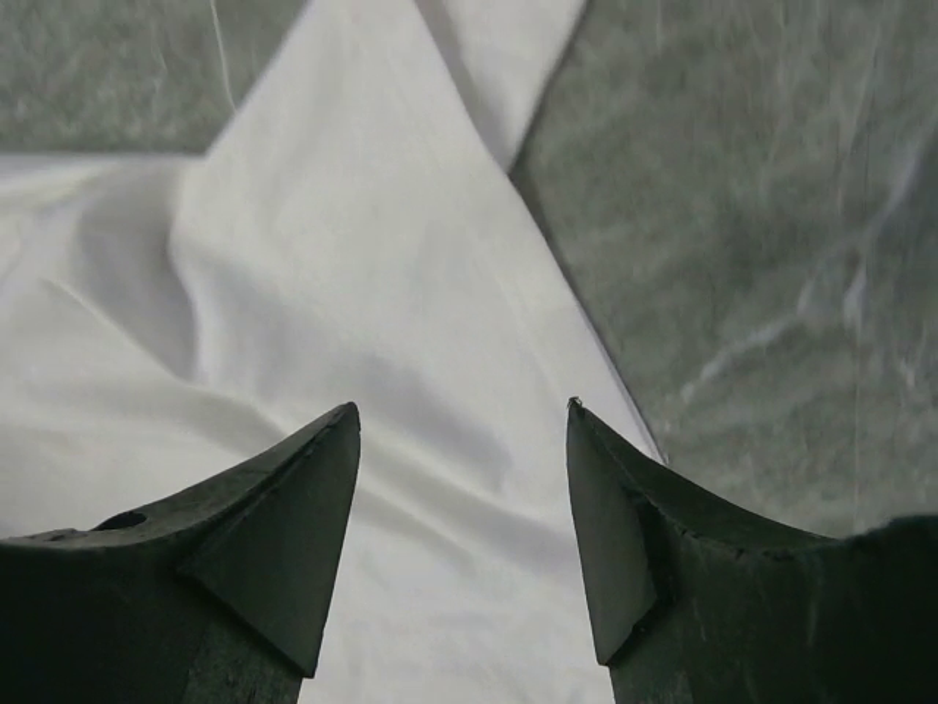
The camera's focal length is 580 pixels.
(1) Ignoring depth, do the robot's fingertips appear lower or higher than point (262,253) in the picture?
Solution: lower
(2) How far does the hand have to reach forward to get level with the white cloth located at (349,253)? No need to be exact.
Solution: about 11 cm
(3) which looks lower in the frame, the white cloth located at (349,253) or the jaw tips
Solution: the jaw tips
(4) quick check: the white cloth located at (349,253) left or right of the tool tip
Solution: left
